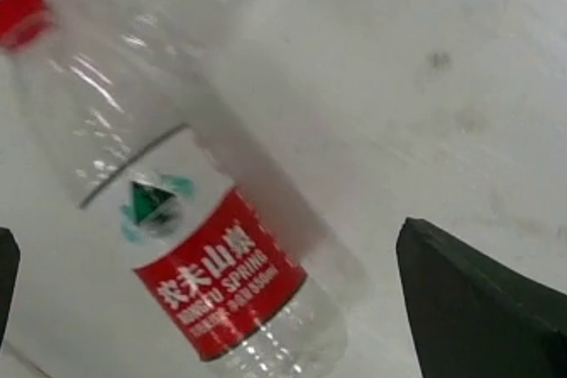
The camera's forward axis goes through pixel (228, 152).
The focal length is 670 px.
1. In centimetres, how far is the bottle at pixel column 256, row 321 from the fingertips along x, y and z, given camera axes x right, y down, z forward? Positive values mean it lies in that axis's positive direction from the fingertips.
(1.7, 5.2, 13.3)
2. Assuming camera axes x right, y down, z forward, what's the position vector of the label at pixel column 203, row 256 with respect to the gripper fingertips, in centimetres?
(-0.5, 2.5, 13.3)
